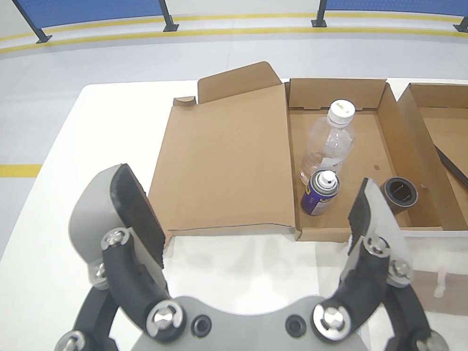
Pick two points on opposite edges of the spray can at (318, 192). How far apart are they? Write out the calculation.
Physical size ~ 4.0 cm
Edge pixels: (306, 187), (333, 198)
Size in pixels = sqrt((333 - 306)**2 + (198 - 187)**2) = 29 px
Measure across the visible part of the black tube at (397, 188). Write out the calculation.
Physical size ~ 5.0 cm
Edge pixels: (392, 177), (407, 207)
Size in pixels = sqrt((407 - 392)**2 + (207 - 177)**2) = 34 px
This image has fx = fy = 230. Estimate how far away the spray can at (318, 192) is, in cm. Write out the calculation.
Depth = focal length * physical size / size in pixels = 230 * 4.0 / 29 = 31.7 cm
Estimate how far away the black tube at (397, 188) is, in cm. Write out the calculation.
Depth = focal length * physical size / size in pixels = 230 * 5.0 / 34 = 33.8 cm
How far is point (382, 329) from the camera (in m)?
0.308
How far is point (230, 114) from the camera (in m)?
0.477
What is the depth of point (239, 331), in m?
0.059
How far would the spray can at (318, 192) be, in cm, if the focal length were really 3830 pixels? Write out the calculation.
Depth = focal length * physical size / size in pixels = 3830 * 4.0 / 29 = 528.3 cm
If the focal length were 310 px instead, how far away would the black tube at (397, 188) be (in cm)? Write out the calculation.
Depth = focal length * physical size / size in pixels = 310 * 5.0 / 34 = 45.6 cm
